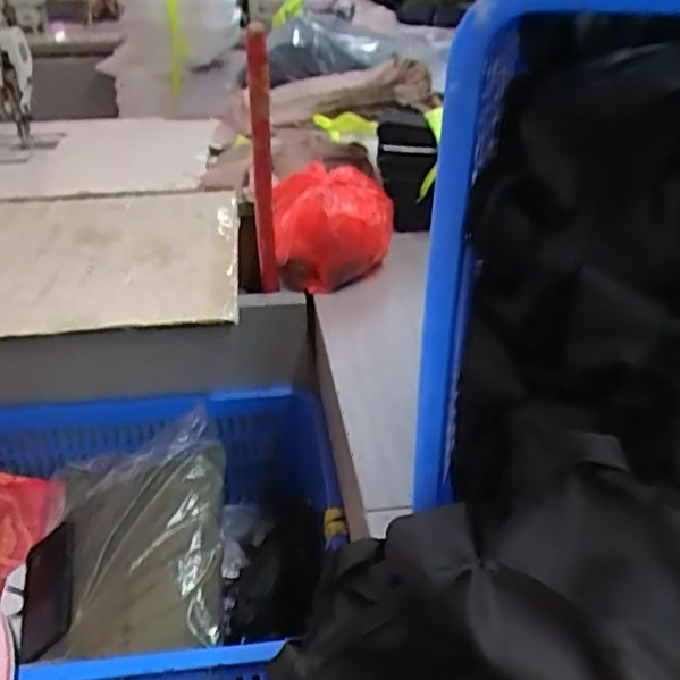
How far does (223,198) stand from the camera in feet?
3.91

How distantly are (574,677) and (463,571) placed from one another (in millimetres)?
67

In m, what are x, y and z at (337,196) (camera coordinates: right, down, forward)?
(-0.003, -0.187, 0.917)

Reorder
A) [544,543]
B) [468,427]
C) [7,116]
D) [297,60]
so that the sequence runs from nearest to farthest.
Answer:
[544,543], [468,427], [7,116], [297,60]

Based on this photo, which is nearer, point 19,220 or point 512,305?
point 512,305

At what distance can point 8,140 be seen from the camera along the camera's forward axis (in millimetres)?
1404

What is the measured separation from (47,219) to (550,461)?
1.01 m

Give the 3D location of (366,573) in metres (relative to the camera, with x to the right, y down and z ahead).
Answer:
(0.018, 0.163, 0.492)

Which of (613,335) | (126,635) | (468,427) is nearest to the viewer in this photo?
(613,335)

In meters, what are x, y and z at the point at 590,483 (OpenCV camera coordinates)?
(0.139, 0.079, 0.392)

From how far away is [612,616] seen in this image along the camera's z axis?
0.33 metres

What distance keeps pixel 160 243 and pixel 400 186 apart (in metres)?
0.36

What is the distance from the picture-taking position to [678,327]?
0.47 meters

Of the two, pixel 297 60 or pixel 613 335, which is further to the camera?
pixel 297 60

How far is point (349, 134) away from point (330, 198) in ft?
1.27

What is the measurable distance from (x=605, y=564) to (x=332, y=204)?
627mm

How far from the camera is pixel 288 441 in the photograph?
994mm

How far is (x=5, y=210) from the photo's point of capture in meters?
1.18

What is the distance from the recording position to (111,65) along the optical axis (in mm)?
2097

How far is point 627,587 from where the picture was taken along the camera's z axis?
0.34 meters

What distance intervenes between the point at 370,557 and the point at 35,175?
1.13 meters

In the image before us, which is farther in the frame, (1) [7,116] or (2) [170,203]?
(1) [7,116]

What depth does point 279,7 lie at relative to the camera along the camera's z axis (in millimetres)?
2159
